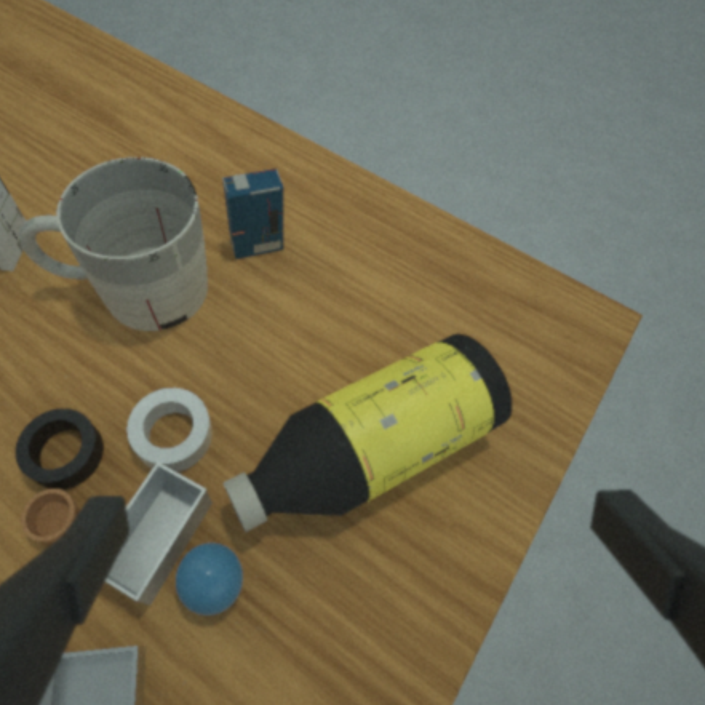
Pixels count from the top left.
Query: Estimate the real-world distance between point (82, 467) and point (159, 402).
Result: 6 cm
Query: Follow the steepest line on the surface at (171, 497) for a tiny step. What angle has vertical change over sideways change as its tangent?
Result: 0°
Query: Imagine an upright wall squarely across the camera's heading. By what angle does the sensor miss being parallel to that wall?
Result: 60°
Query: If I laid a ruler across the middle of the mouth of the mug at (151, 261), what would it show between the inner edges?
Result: 8 cm
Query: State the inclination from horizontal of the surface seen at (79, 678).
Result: 0°
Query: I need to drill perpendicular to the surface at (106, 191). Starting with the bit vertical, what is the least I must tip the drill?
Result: 89°
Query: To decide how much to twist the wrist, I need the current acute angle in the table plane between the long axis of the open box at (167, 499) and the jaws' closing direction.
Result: 62°
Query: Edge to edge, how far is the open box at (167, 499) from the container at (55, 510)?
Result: 3 cm
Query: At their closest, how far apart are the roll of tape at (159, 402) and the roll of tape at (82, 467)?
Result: 2 cm
